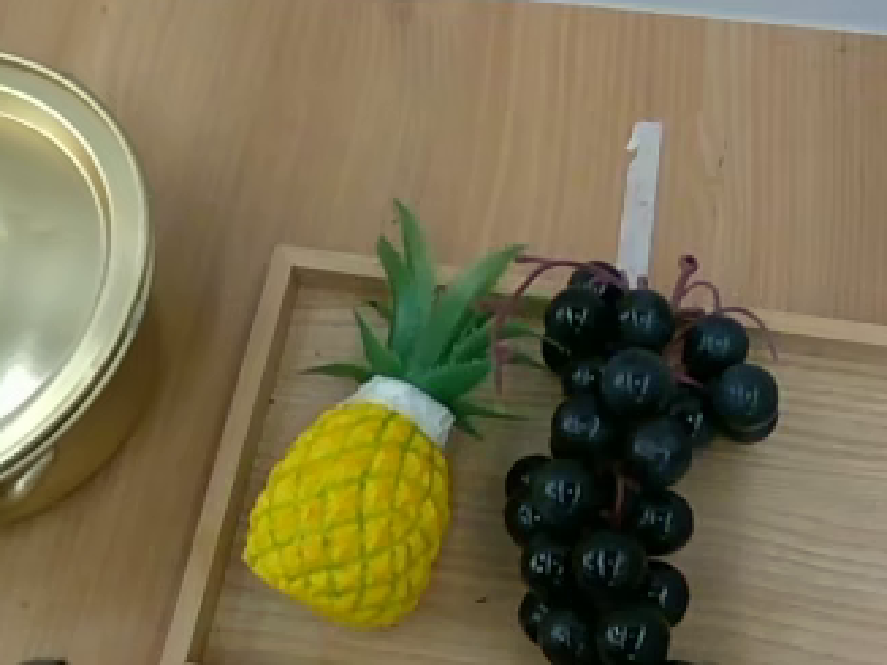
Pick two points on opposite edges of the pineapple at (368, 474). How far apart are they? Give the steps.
Physical size ≈ 11.1 cm
Opposite edges: (314, 608), (447, 285)
Apparent size = √((447 - 314)² + (608 - 285)²) = 349 px
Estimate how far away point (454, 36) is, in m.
0.447
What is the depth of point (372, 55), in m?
0.445
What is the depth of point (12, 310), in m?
0.319
